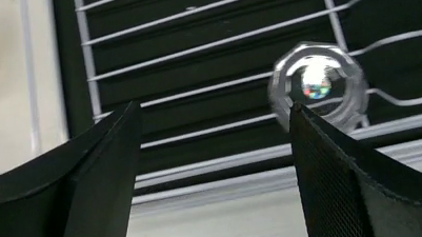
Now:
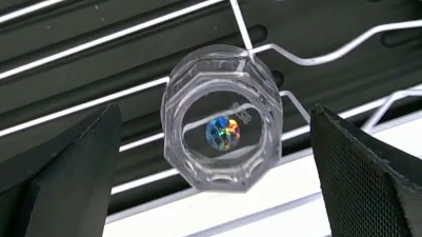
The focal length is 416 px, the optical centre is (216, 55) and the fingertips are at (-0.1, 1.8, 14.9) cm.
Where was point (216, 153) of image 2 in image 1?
[309, 101]
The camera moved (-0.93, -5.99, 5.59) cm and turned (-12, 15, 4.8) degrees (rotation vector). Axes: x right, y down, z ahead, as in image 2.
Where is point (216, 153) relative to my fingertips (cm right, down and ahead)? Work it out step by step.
Match in image 1: (309, 101)
Lens distortion: small
With the camera's turn undone = (309, 101) rotated by (12, -15, -4.8) degrees = (198, 10)
Parallax in y = 10 − 153 = -143 px
Pixels from centre = 10 − 55 = -45 px
Depth = (focal length × move down − pixels from centre × move ahead) / parallax = (416 × (-5.99) − (-45) × 5.59) / (-143) = (-2491.84 − (-251.55)) / (-143) = -2240.29 / (-143) = 15.7 cm
Right of the camera = (x − centre x) × depth / focal length = (216 − 216) × 15.7 / 416 = 0.0 cm
Down from the camera = (y − centre y) × depth / focal length = (153 − 55) × 15.7 / 416 = 3.7 cm
From the fingertips = (right, down, depth) − fingertips = (0.0, 3.7, 15.7) − (-0.1, 1.8, 14.9) = (0.1, 1.9, 0.8) cm
Between the fingers? no
